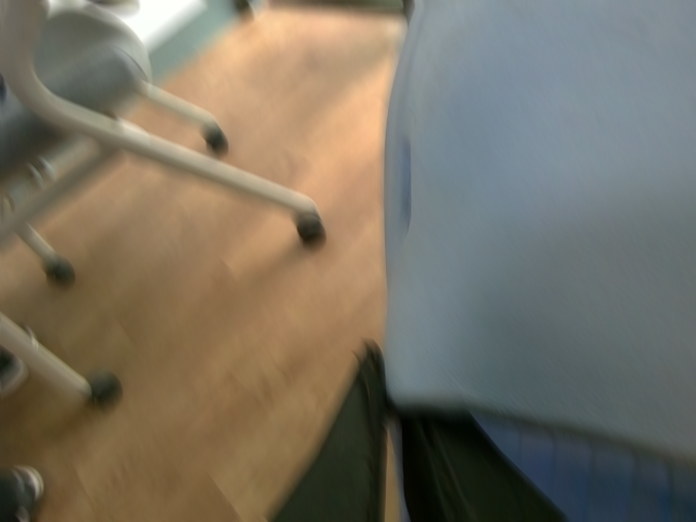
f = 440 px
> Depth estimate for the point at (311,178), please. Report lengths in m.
0.911
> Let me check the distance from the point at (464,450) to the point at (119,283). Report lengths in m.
1.031
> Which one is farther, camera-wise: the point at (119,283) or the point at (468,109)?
point at (119,283)
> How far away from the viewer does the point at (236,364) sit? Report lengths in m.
0.714
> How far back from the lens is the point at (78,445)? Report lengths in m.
0.736
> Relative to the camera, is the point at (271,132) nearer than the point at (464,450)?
no
